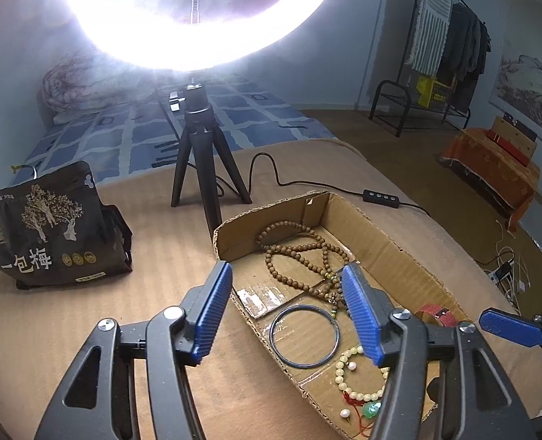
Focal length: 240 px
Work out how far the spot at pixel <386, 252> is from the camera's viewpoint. ~25.4 centimeters
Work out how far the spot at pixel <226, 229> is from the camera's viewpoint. ~24.5 centimeters
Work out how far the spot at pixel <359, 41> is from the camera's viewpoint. ~139.2 centimeters
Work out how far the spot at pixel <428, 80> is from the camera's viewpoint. ~140.1 centimeters
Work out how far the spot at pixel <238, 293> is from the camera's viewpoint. ~24.8 centimeters
